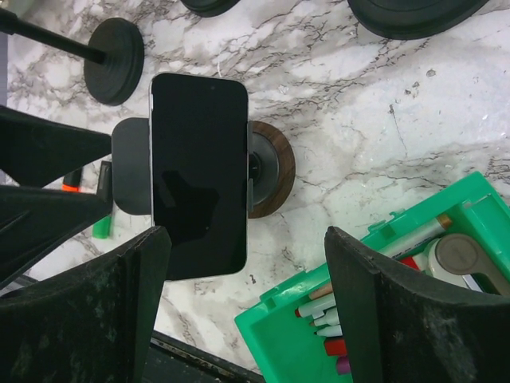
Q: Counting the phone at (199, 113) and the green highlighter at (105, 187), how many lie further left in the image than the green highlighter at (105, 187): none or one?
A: None
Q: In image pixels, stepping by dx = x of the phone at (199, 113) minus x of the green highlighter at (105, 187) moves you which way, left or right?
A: Right
